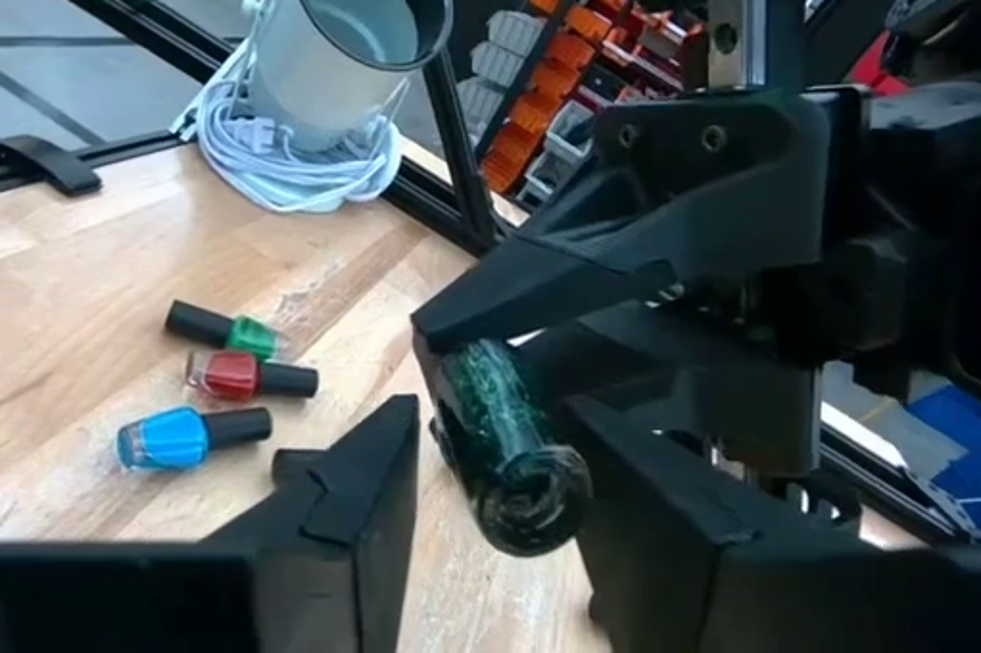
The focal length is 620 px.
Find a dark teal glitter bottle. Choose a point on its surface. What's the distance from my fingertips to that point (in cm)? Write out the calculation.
Where the fingertips would meet: pixel (486, 416), depth ≈ 10.9 cm
Dark teal glitter bottle: pixel (523, 473), depth ≈ 8.5 cm
Forward = object depth - fingertip depth = 8.5 - 10.9 = -2.4 cm
Right of the fingertips ≈ 0.3 cm
Down from the fingertips ≈ 0.4 cm
Total distance = √(forward² + right² + down²) = √((-2.4)² + 0.3² + 0.4²) = 2.5 cm
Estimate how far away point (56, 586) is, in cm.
3.6
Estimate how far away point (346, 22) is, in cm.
42.4
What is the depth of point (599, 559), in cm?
8.8
